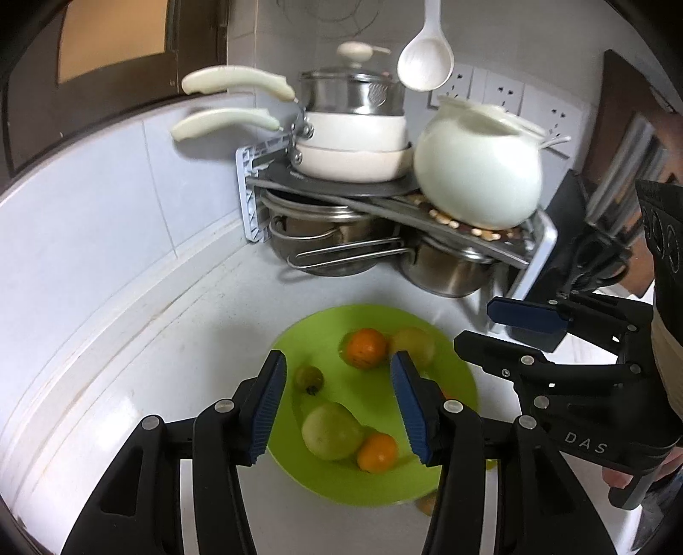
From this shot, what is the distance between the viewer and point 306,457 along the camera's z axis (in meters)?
0.190

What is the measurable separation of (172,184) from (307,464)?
34.6 centimetres

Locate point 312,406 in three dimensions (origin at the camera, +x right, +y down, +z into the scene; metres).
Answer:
(-0.025, 0.112, 0.235)

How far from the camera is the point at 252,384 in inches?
3.64

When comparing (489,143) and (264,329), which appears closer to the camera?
(489,143)

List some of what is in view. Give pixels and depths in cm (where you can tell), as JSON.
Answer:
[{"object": "small dark green fruit", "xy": [309, 378], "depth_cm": 23.3}, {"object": "knife block", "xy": [597, 256]}, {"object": "corner rack", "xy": [455, 232], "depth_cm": 25.1}, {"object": "white pot", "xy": [352, 137], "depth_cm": 26.3}, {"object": "lime green plate", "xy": [316, 337], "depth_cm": 28.5}, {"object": "round white kettle", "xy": [478, 171], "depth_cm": 19.8}]

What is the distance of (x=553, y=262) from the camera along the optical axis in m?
0.232

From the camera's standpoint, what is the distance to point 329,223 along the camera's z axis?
30.6cm

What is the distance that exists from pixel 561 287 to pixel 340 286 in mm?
302

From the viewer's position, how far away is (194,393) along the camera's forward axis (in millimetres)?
234

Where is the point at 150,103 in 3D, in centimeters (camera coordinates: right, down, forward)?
(-25.6, -25.3, 21.7)

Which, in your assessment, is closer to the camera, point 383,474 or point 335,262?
point 383,474

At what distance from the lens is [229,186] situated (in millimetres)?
358

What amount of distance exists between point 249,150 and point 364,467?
39.3cm

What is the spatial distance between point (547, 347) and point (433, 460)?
13.80 inches

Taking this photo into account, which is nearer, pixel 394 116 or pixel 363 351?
pixel 363 351

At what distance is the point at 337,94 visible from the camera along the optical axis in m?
0.243

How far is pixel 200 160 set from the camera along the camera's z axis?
0.288m
